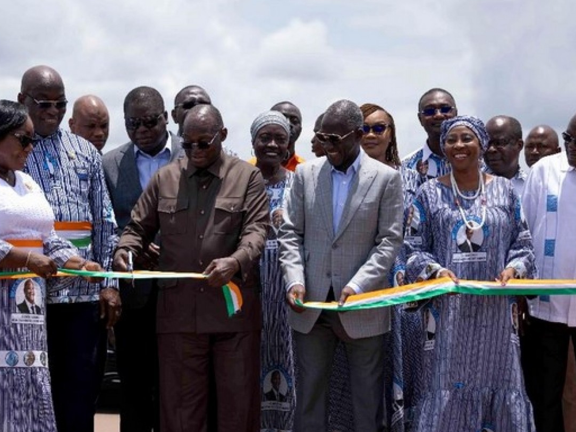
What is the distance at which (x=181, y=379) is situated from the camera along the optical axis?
679cm

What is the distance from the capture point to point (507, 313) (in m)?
6.71

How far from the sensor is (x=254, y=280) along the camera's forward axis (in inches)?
271

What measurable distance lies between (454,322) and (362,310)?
0.58 meters

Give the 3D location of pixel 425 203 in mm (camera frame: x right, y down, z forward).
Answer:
(893, -79, 6906)

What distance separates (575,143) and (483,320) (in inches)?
57.6

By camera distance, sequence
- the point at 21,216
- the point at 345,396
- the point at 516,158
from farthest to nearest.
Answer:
the point at 516,158 > the point at 345,396 > the point at 21,216

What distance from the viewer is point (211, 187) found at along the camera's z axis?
6890mm

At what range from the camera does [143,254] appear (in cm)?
702

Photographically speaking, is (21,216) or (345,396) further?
(345,396)

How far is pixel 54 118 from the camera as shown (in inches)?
278

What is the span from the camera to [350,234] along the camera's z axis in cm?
684

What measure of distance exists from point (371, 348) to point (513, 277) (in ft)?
3.27

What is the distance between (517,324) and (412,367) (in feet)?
3.27

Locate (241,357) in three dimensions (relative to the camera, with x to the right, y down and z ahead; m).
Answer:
(-0.30, 0.91, 6.77)

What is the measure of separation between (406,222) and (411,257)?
1.00 ft

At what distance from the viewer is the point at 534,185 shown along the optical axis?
744 centimetres

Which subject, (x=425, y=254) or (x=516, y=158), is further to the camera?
(x=516, y=158)

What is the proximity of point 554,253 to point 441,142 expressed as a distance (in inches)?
43.2

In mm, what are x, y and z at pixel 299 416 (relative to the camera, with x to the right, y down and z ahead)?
(77, 1297, 6871)

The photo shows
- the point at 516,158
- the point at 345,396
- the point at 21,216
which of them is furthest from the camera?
the point at 516,158

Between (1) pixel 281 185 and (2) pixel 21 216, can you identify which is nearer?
(2) pixel 21 216

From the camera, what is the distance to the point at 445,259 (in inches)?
267
